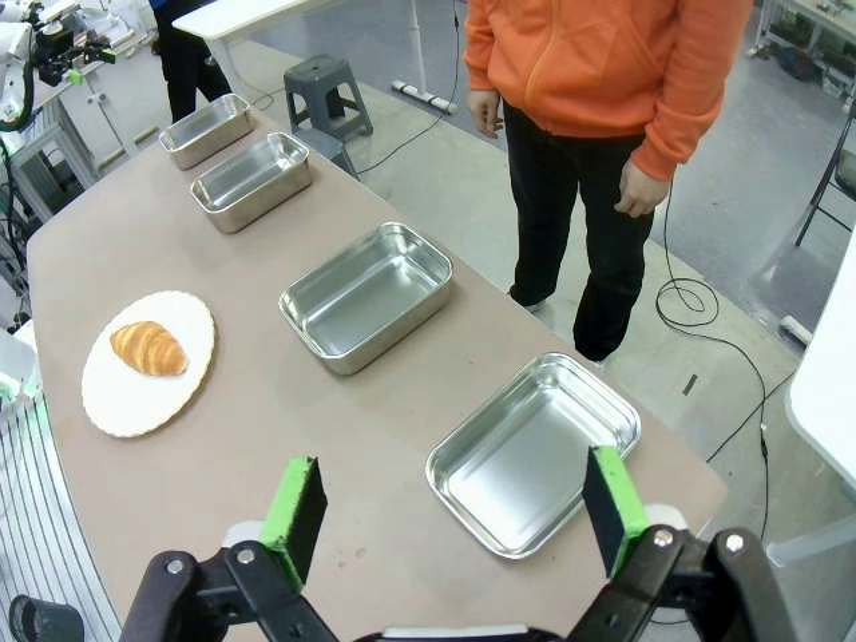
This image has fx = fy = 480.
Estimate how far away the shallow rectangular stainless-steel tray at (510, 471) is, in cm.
44.6
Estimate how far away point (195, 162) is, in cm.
81.7
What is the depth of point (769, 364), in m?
1.367
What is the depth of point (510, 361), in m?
0.522
